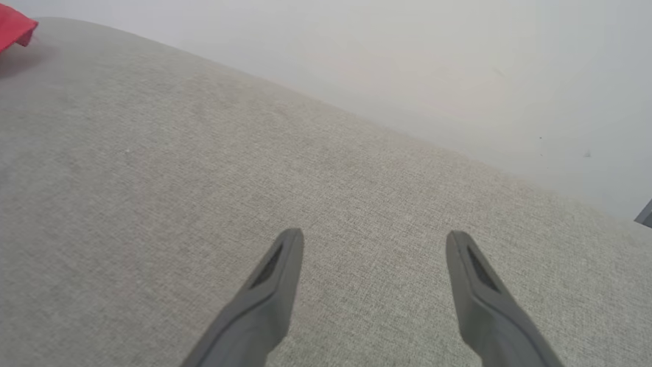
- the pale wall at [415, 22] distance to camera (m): 0.491
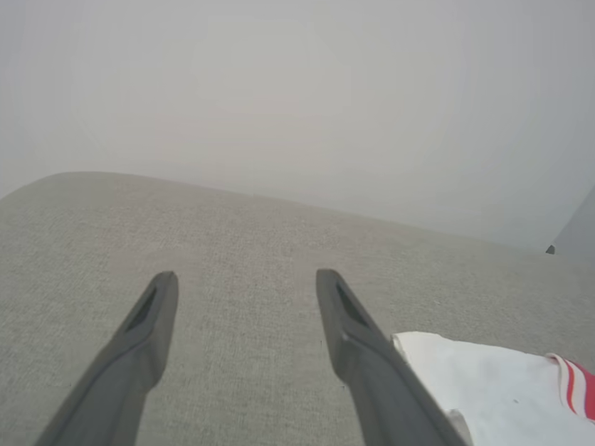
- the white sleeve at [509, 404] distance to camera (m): 0.228
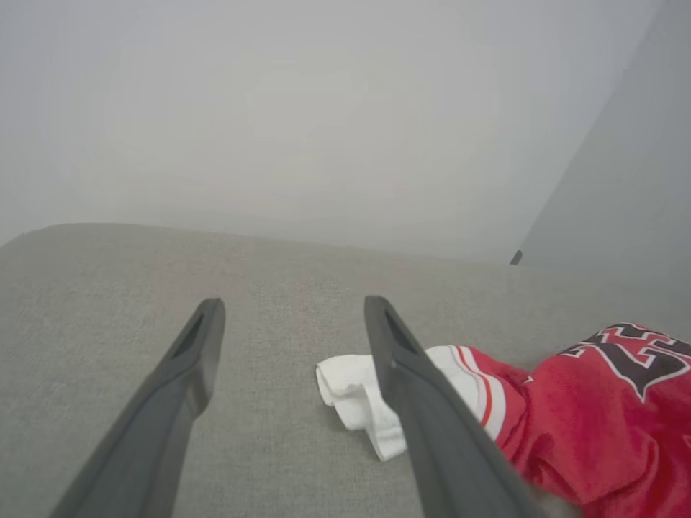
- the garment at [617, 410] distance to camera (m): 0.240
